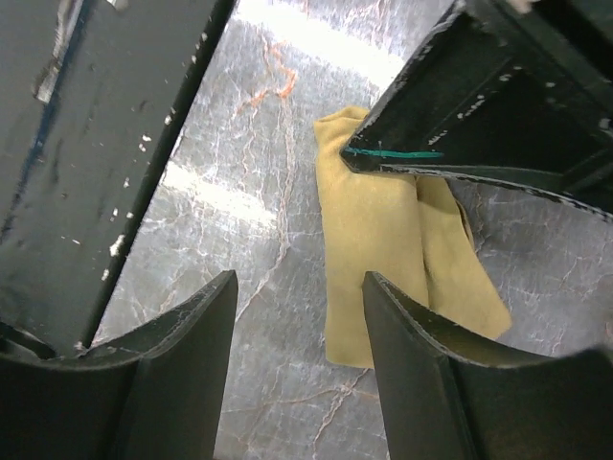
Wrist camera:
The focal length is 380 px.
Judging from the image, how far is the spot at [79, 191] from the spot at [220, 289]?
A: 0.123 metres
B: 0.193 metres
A
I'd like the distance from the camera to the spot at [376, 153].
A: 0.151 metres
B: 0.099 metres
A
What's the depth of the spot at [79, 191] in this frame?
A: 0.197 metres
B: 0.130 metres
A
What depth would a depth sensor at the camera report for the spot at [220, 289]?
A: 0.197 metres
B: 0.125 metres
B
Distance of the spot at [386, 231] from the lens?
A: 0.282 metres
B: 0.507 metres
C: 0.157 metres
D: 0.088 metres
C
